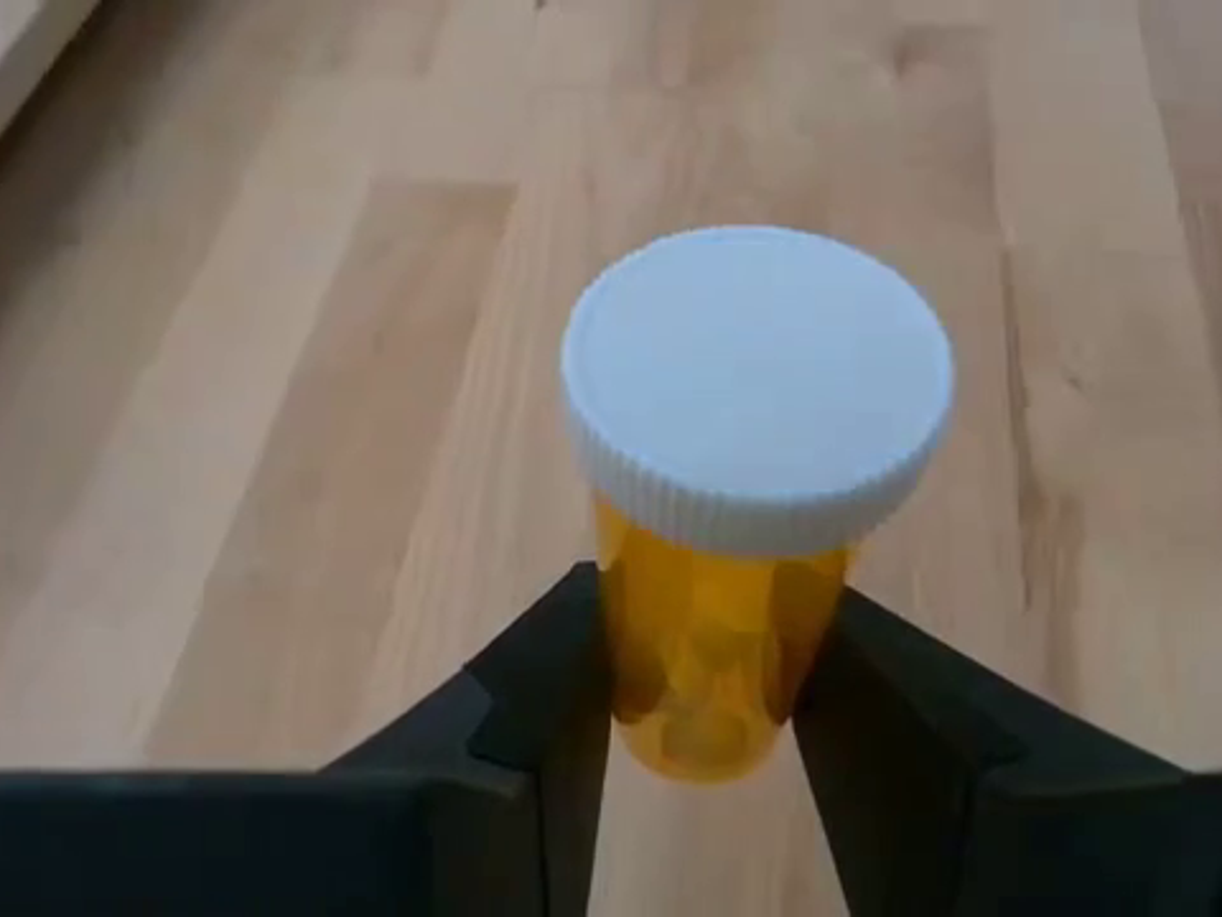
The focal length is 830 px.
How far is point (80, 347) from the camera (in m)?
0.24
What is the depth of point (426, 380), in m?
0.22
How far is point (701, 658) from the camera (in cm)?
7.4
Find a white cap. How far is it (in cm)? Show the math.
Position in the image: (759, 370)
Edges: (566, 390), (950, 390)
Size in the image = 950 - 566 = 384 px
Actual size ≈ 2.5 cm
Distance from the camera = focal length · actual size / size in the image = 830 · 2.5 / 384 = 5.4 cm
